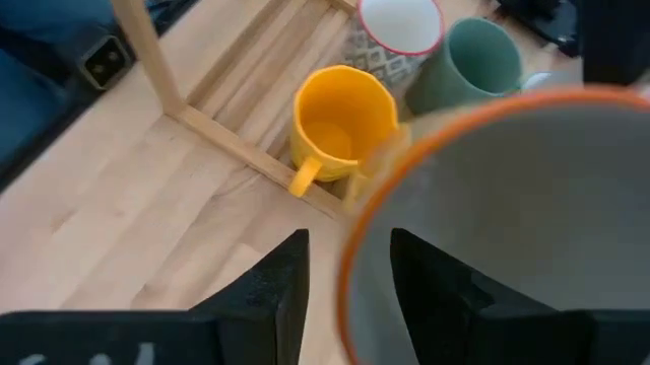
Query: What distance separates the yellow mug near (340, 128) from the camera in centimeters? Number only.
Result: 35.7
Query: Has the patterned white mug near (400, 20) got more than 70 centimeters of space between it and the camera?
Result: no
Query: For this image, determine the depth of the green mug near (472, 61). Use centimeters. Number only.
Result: 37.0
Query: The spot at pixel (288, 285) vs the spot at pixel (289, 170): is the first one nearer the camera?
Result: yes
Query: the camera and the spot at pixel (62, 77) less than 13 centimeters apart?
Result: no
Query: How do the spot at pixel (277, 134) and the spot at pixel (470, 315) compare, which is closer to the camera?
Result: spot at pixel (470, 315)
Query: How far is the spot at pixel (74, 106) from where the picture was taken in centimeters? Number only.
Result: 31.4
